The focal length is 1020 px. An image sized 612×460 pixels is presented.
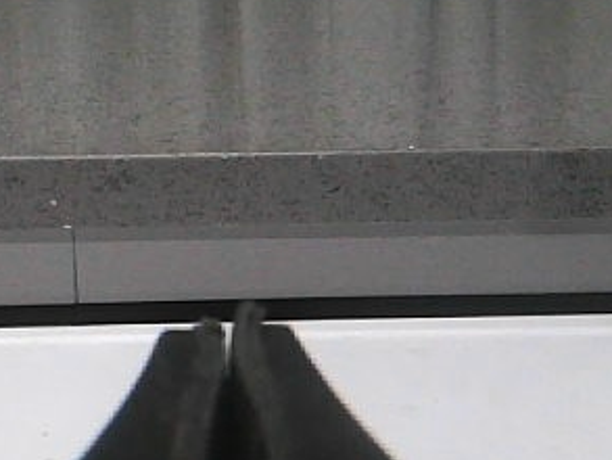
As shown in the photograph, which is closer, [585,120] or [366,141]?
[366,141]

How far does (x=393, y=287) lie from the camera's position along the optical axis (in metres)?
0.567

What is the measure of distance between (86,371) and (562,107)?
30.1cm

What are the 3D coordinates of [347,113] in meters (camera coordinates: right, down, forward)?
(0.023, -0.065, 0.576)

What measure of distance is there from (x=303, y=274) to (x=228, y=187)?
0.237 feet

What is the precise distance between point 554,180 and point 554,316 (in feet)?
0.261

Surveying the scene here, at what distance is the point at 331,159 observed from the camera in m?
0.517

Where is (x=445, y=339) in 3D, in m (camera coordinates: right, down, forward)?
(0.072, 0.056, 0.543)

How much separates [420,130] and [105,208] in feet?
0.563

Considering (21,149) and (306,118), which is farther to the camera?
(306,118)

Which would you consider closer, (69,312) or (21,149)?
(21,149)

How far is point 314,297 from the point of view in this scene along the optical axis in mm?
568

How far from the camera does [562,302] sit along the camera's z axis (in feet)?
1.893

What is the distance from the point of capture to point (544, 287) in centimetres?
57.4

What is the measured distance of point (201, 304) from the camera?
56.3cm

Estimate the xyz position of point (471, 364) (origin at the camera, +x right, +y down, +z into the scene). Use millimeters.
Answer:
(81, 66, 522)

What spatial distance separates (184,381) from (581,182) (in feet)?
1.496

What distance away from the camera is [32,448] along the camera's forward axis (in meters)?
0.449

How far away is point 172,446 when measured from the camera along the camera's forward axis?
0.297ft

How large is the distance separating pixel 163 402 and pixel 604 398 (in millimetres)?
430

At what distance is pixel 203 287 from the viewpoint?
55.8 cm
